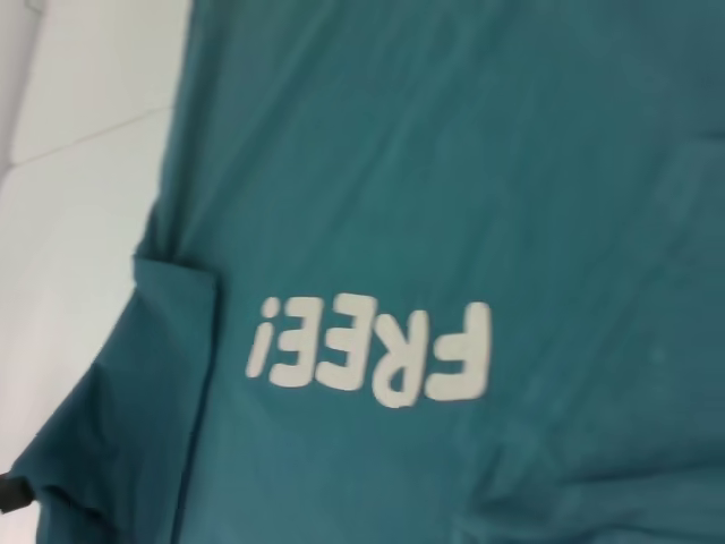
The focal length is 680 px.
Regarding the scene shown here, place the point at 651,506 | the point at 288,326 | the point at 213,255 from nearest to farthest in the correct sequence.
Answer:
the point at 651,506 → the point at 288,326 → the point at 213,255

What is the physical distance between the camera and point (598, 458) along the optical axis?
0.926 feet

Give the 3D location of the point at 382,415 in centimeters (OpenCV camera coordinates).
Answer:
(0.7, 7.5, 36.2)

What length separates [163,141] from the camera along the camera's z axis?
62.6 cm

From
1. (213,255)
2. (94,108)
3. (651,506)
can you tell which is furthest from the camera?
(94,108)

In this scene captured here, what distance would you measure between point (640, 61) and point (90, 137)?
0.595 meters

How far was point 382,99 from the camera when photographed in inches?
16.89

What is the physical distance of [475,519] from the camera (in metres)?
0.312

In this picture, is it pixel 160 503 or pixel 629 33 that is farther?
pixel 160 503

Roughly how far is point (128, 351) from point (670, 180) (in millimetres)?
408

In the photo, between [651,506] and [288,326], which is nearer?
[651,506]

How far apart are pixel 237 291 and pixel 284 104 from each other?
0.457 feet

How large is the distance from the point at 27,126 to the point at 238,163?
1.630 ft

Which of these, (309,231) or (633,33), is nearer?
(633,33)

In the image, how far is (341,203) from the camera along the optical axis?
427 mm

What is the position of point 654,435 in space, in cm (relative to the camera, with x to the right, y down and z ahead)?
(11.1, 6.3, 27.1)

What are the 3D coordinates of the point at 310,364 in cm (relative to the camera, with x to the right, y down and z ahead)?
(-3.5, 5.4, 40.7)

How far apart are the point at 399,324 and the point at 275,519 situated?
135 millimetres

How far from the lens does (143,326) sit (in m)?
0.531

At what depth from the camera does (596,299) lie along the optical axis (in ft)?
0.983

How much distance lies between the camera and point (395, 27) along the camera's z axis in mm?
438

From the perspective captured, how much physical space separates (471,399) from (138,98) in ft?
1.661

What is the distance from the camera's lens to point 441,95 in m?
0.395
